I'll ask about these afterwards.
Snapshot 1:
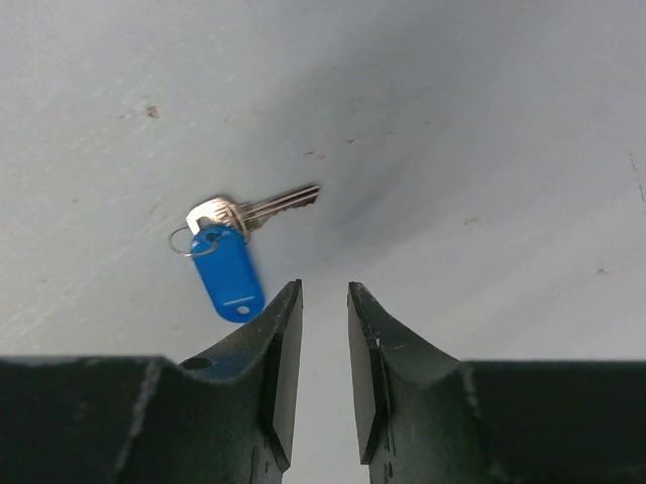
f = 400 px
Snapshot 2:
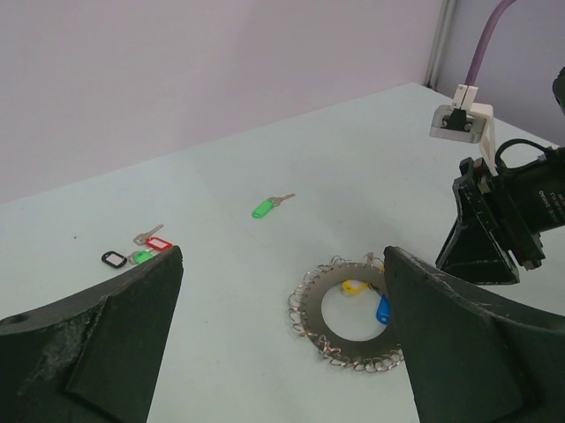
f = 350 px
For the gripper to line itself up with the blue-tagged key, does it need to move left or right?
Right

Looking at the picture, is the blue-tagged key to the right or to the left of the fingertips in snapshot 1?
Left

